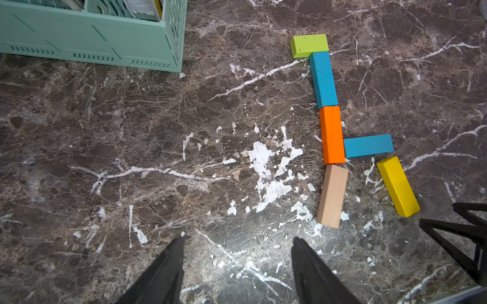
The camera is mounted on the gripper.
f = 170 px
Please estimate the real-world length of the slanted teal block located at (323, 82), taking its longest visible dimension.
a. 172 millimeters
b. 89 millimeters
b.
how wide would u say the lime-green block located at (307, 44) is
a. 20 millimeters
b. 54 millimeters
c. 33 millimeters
c.
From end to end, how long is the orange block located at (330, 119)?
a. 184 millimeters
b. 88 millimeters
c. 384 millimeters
b.
